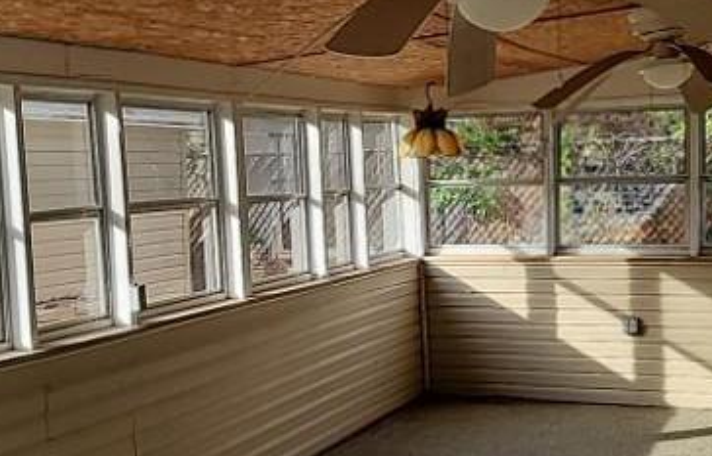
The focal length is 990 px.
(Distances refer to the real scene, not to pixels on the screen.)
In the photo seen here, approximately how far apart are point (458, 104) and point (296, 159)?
1616mm

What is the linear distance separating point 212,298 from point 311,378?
0.94 meters

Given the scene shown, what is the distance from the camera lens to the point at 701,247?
252 inches

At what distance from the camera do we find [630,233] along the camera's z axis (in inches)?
261

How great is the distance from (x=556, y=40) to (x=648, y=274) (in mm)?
1943

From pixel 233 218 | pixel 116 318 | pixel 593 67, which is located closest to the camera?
pixel 593 67

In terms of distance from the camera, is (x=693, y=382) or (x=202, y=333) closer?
(x=202, y=333)

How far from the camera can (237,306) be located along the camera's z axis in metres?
4.89

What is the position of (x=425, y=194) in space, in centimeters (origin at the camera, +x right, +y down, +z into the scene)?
(50, -24, 713)

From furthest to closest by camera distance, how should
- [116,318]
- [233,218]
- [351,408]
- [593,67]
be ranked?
[351,408] → [233,218] → [116,318] → [593,67]

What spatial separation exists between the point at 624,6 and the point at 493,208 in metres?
2.90

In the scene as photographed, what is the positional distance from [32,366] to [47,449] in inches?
12.7

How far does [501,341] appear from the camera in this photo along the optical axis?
684 cm

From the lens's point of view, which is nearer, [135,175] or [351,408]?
[135,175]

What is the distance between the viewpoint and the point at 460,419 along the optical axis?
6.30 meters

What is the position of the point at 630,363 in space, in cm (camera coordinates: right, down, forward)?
(182, 89, 652)

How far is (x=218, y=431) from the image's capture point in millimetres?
4714

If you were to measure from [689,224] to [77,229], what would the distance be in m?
4.00

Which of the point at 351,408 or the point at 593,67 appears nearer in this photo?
the point at 593,67

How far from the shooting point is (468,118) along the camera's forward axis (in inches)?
277

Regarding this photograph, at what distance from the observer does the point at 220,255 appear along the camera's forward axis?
505 cm

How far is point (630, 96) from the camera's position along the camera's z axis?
6.42 metres

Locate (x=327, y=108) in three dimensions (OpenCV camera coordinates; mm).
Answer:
(-171, -716, 5950)
